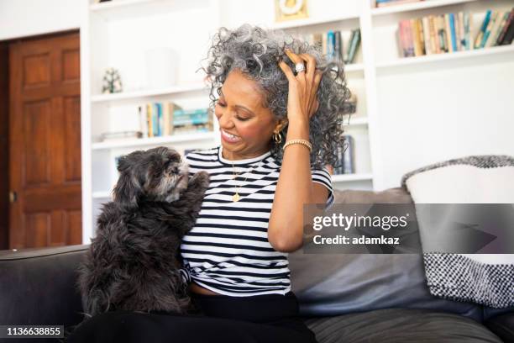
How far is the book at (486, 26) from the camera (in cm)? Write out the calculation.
Opposite edges: (493, 11), (478, 48)
True size ≈ 25.4 cm
Size in pixels = √((493 - 478)² + (48 - 11)²) = 40 px
Focal length ≈ 430 px
Distance from the camera = focal length × true size / size in pixels = 430 × 25.4 / 40 = 273.1 cm
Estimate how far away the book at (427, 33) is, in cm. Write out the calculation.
Opposite edges: (426, 16), (430, 54)
True size ≈ 25.0 cm
Size in pixels = √((430 - 426)² + (54 - 16)²) = 38 px
Distance from the camera = focal length × true size / size in pixels = 430 × 25.0 / 38 = 282.9 cm
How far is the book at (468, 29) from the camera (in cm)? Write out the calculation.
Opposite edges: (467, 12), (468, 49)
True size ≈ 23.8 cm
Size in pixels = √((468 - 467)² + (49 - 12)²) = 37 px
Distance from the camera = focal length × true size / size in pixels = 430 × 23.8 / 37 = 276.6 cm
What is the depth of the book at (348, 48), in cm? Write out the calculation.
Opposite edges: (353, 30), (345, 63)
True size ≈ 23.9 cm
Size in pixels = √((353 - 345)² + (63 - 30)²) = 34 px
Distance from the camera = focal length × true size / size in pixels = 430 × 23.9 / 34 = 302.3 cm
